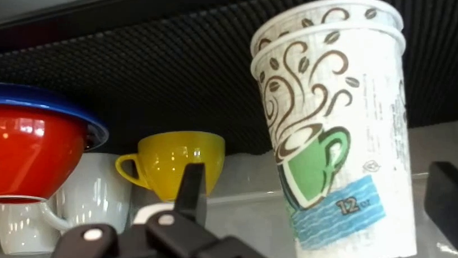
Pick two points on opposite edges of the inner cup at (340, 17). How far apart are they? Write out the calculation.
True span ≈ 7.4 cm
Edge pixels: (254, 33), (395, 8)
Apparent span = √((395 − 254)² + (33 − 8)²) = 143 px
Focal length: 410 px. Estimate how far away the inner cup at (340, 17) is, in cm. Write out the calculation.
Depth = focal length × true span / apparent span = 410 × 7.4 / 143 = 21.2 cm
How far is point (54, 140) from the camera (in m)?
0.28
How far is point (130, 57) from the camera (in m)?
0.25
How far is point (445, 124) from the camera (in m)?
0.45
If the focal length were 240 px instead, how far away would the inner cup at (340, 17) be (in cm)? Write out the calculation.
Depth = focal length × true span / apparent span = 240 × 7.4 / 143 = 12.4 cm
